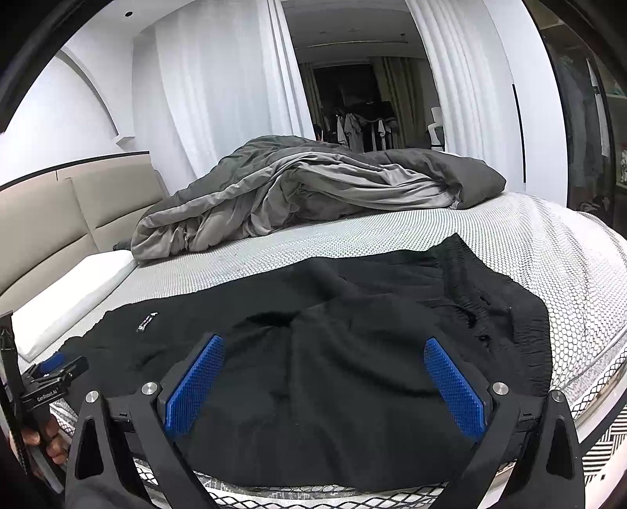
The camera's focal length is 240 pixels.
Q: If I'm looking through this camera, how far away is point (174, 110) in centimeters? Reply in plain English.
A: The distance from the camera to point (174, 110) is 155.2 centimeters.
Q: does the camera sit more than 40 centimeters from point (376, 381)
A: No
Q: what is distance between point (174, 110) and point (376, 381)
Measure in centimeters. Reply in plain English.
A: The distance separating point (174, 110) and point (376, 381) is roughly 249.6 centimeters.
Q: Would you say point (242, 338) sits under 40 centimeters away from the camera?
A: Yes
